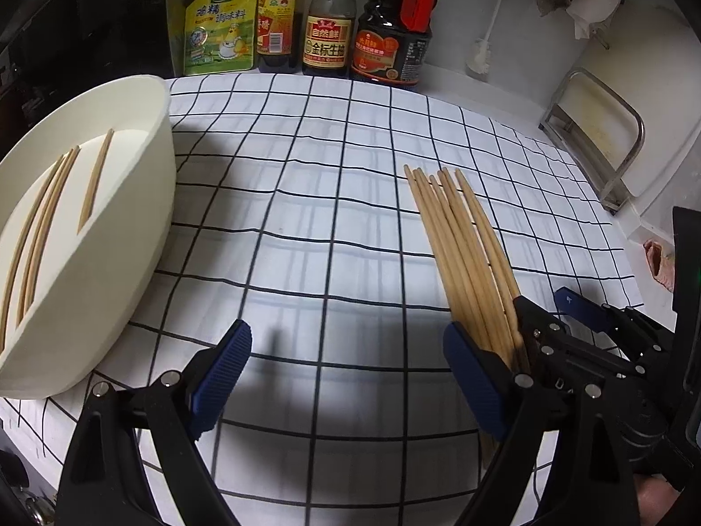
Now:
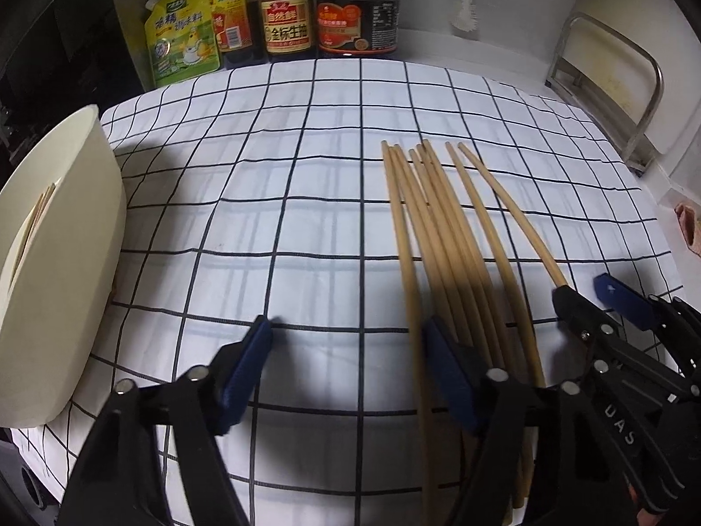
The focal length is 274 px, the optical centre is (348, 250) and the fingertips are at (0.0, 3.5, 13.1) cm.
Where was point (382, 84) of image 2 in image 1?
[408, 113]
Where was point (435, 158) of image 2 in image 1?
[452, 184]
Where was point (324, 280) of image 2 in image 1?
[373, 266]
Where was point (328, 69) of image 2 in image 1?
[363, 92]
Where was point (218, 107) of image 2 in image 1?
[260, 106]
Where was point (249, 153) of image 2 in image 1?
[298, 154]
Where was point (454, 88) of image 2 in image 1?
[466, 125]
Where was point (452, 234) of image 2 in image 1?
[467, 244]
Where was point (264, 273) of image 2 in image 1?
[323, 256]
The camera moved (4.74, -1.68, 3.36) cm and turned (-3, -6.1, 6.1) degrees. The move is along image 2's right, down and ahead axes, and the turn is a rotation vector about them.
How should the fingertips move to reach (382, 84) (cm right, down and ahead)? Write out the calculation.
Same point in image 1: (408, 113)
Lens distortion: noticeable, but triangulation still works here
Without the rotation = (408, 113) rotated by (3, 6.1, -6.1) degrees = (425, 83)
Parallax in x = 425 − 382 = 43 px
Pixels from centre = 425 − 348 = 77 px
Depth = (focal length × move right − pixels from centre × move ahead) / parallax = (274 × 4.74 − 77 × 3.36) / 43 = (1298.76 − 258.72) / 43 = 1040.04 / 43 = 24.2 cm
Right of the camera ≈ 3.5 cm
Down from the camera ≈ -17.0 cm
From the fingertips = (right, down, depth) − fingertips = (3.5, -17.0, 24.2) − (0.0, 3.5, 13.1) = (3.5, -20.5, 11.1) cm
Would the fingertips close on that exact spot? no
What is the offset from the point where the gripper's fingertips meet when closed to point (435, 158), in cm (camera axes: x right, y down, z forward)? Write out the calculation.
Same point in image 1: (452, 184)
Lens distortion: too large to triangulate
Depth ≈ 18.0 cm
Right of the camera ≈ 6.2 cm
Down from the camera ≈ -6.5 cm
From the fingertips = (right, down, depth) − fingertips = (6.2, -6.5, 18.0) − (0.0, 3.5, 13.1) = (6.2, -10.0, 4.9) cm
Would the fingertips close on that exact spot? no
